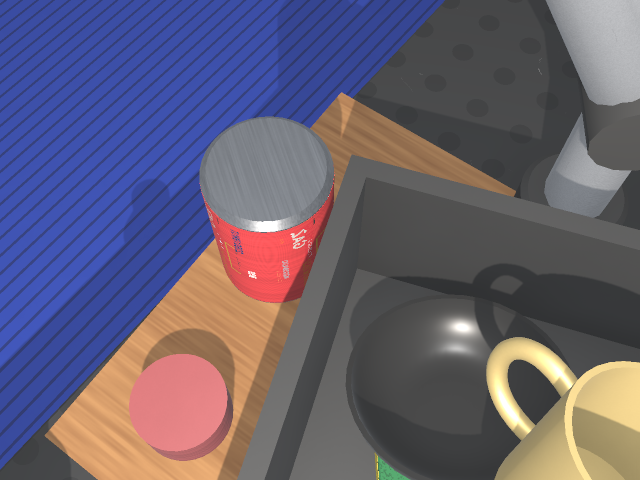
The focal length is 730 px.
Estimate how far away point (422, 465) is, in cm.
38.8
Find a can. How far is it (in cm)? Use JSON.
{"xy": [268, 204], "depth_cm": 38.9}
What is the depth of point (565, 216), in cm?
37.4
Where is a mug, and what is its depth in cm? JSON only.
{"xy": [593, 418], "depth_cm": 34.3}
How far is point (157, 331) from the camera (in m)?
0.47
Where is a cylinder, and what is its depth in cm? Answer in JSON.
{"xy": [181, 407], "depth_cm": 42.1}
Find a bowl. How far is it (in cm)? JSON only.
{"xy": [442, 386], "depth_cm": 42.5}
